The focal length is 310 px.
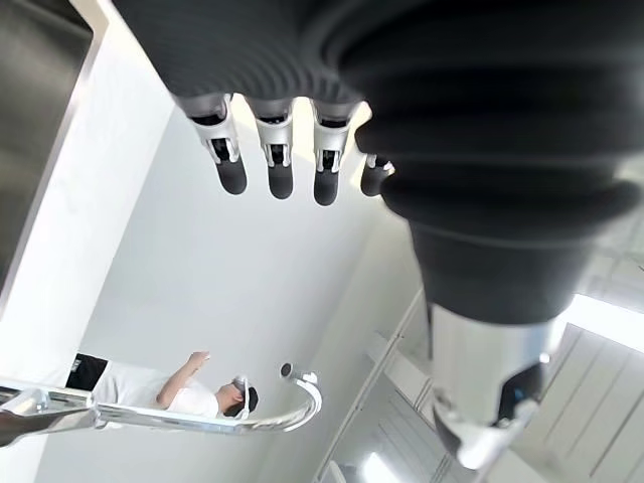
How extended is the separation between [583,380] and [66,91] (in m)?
2.358

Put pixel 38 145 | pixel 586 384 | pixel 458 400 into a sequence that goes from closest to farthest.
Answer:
pixel 458 400 < pixel 38 145 < pixel 586 384

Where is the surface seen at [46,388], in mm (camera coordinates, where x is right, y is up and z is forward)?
(-321, -147, 356)

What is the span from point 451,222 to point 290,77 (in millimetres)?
54

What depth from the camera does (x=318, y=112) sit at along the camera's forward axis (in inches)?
4.28

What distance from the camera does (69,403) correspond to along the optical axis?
1.186 feet

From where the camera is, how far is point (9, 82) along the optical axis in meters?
0.305

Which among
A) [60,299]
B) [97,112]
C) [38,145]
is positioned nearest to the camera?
[38,145]

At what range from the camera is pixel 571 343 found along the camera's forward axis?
182.7 cm

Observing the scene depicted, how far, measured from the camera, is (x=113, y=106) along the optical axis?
0.524m

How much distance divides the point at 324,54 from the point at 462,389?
3.68 inches

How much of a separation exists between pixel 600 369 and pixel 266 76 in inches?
89.53

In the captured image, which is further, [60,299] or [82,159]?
[60,299]

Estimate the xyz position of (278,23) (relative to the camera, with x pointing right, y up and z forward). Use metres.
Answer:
(-0.010, 0.046, 0.061)

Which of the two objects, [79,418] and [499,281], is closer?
[499,281]

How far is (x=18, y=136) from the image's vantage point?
0.321 metres

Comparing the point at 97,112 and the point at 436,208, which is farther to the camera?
the point at 97,112

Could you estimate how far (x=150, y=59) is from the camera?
0.264 ft

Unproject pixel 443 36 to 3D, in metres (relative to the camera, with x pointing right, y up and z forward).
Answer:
(0.017, 0.034, 0.048)

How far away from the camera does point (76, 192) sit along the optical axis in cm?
53.4

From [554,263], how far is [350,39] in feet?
0.190

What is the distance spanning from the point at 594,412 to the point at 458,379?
224.7 cm

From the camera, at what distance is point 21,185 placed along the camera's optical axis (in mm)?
333
